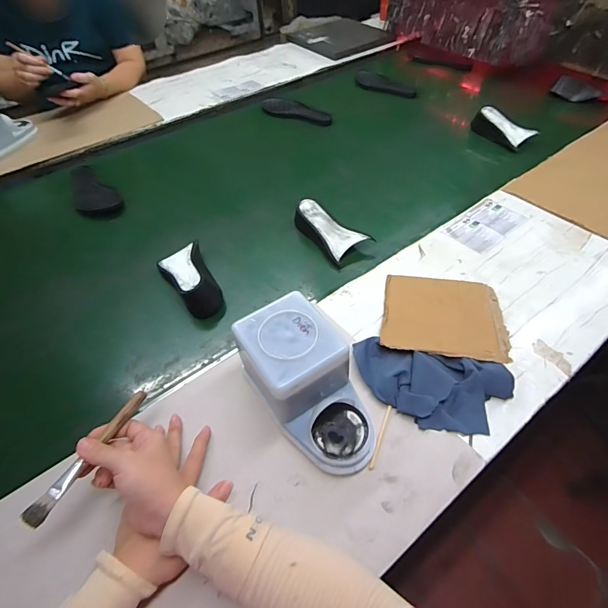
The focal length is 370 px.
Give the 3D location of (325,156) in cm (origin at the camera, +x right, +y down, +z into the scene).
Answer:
(5.1, -35.9, 89.7)

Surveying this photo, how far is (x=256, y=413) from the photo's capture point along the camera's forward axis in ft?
1.499

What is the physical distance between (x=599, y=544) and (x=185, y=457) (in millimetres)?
1433

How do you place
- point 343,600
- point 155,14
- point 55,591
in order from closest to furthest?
point 343,600 < point 55,591 < point 155,14

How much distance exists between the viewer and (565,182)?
71.0 cm

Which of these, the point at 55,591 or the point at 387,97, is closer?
the point at 55,591

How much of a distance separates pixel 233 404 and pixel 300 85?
108.4 centimetres

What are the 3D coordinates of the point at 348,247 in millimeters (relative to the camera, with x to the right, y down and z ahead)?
(79, -99, 649)

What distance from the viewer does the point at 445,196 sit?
31.12 inches

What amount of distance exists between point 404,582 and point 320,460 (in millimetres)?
863

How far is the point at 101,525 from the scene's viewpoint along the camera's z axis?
1.274 ft

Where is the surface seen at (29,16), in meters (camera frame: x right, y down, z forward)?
(-0.865, -0.909, 1.160)

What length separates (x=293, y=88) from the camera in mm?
1155

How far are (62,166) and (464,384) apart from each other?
102.0 centimetres

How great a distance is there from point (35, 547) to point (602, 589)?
130.6cm

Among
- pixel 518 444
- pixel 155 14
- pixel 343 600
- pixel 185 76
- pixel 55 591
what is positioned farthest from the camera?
pixel 155 14

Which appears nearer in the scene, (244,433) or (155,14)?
(244,433)

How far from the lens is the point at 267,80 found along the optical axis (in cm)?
119.9

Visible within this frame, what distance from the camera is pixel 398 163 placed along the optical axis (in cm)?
90.2

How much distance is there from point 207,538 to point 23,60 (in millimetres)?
1222

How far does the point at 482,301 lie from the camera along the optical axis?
53.8cm

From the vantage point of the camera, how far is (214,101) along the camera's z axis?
3.696ft

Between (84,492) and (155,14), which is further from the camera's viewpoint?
(155,14)
